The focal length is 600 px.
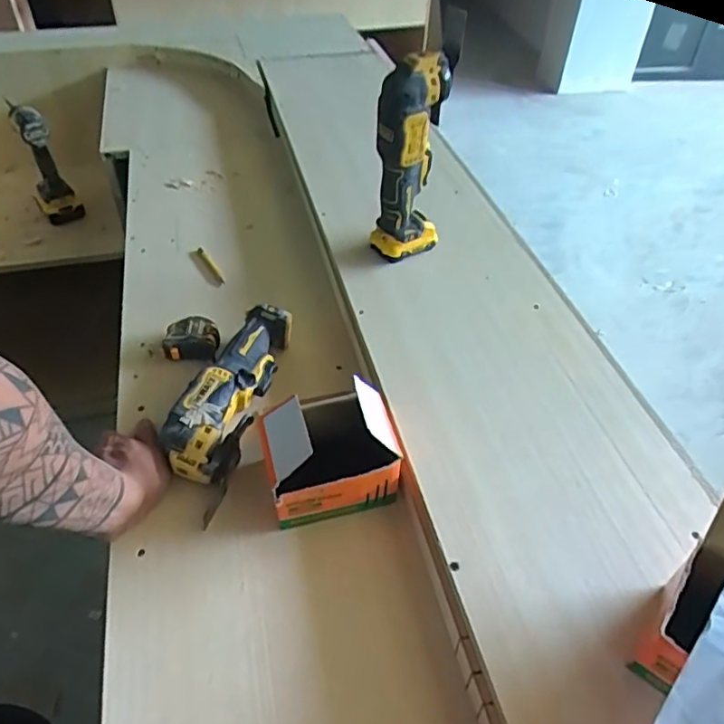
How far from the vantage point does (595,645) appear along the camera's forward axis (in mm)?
507

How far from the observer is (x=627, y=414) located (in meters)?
0.678

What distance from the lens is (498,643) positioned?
1.671ft

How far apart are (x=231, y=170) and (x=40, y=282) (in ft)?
1.780

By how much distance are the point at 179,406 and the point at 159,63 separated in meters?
1.066

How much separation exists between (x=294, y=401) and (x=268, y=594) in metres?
0.186

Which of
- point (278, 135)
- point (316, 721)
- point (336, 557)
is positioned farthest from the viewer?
point (278, 135)

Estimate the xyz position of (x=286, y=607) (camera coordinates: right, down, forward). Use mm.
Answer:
(-72, 233, 577)

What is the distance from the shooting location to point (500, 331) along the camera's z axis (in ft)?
2.590

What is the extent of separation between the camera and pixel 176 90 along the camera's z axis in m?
1.306

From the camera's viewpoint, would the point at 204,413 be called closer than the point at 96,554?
Yes

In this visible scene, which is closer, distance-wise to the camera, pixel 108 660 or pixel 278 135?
pixel 108 660

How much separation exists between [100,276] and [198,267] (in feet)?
1.579

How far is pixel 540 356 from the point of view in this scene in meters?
0.733

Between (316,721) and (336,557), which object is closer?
(316,721)

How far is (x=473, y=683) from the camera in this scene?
0.516 metres

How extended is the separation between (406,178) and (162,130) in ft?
2.291

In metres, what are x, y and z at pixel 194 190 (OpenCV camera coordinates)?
(-0.298, -0.305, 1.066)

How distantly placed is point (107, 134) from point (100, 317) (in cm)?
38.9

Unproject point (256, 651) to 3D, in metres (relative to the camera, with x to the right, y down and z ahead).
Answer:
(-0.095, 0.261, 0.551)

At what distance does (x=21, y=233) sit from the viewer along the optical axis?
1.338 metres

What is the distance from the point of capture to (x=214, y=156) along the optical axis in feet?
3.761

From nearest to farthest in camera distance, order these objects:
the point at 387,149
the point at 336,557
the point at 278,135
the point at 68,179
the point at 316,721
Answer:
the point at 316,721
the point at 336,557
the point at 387,149
the point at 278,135
the point at 68,179
